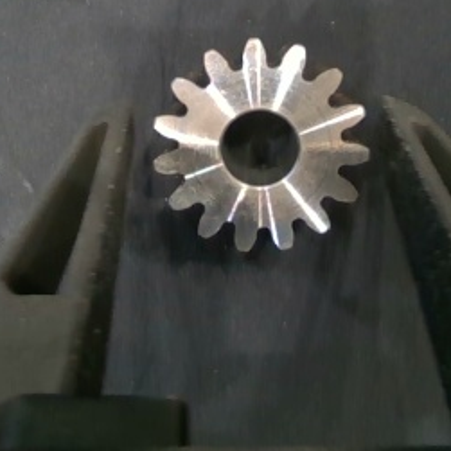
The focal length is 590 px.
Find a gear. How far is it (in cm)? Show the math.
Location: (261, 153)
Edge pixels: (178, 145), (363, 145)
Size in the image = 363 - 178 = 185 px
Physical size: about 3.7 cm
Distance = focal length * physical size / size in the image = 590 * 3.7 / 185 = 11.8 cm
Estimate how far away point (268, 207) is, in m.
0.118
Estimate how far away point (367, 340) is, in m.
0.143
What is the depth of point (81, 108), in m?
0.140
